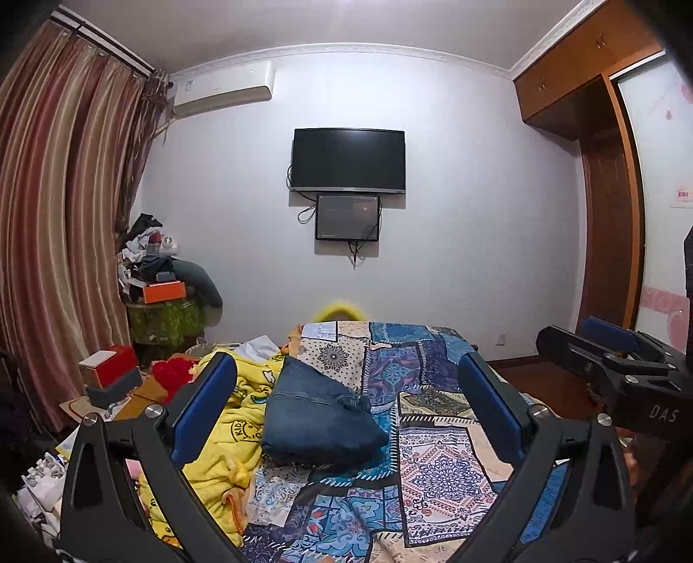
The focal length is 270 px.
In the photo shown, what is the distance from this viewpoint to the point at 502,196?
165.5 cm

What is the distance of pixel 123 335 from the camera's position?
1.22 metres

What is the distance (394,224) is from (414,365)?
1.09 meters

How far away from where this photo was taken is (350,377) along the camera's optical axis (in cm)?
80.1

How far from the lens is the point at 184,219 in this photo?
64.90 inches

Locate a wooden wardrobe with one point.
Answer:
(607, 208)

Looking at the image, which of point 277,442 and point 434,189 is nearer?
point 277,442

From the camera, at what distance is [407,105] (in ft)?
5.12

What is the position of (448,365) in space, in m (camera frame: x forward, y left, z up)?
(0.852, -0.360, -0.303)

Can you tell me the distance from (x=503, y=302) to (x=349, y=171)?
146.9 centimetres

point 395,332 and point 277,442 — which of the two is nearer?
point 277,442

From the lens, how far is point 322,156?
155.7 cm

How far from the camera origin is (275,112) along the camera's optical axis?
156.0 cm

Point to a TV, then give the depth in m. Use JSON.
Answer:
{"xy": [349, 160], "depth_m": 1.563}

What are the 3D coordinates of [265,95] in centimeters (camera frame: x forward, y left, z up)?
(150.5, 58.0, 131.4)

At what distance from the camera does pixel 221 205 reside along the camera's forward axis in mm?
1646

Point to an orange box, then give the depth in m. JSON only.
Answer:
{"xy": [165, 292], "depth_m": 1.245}

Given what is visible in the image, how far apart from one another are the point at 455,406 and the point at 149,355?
173.3 cm

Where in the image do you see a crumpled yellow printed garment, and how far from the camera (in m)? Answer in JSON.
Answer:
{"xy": [236, 425], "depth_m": 0.494}

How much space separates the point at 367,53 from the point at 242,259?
1831 millimetres

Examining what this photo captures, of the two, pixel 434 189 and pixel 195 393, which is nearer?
pixel 195 393

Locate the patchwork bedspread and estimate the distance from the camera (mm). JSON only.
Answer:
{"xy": [438, 459], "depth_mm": 407}
